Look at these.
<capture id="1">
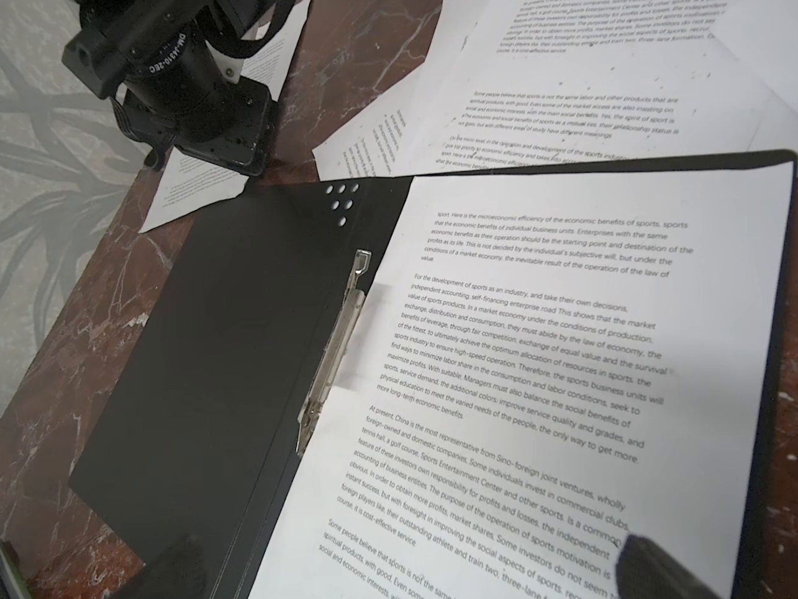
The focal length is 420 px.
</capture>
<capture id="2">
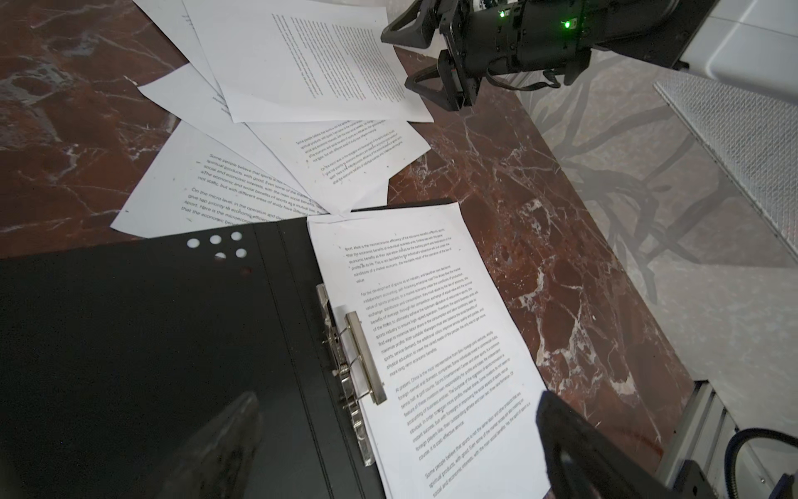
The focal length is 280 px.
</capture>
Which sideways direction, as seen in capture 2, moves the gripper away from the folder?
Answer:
right
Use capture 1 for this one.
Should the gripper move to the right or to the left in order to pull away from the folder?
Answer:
right
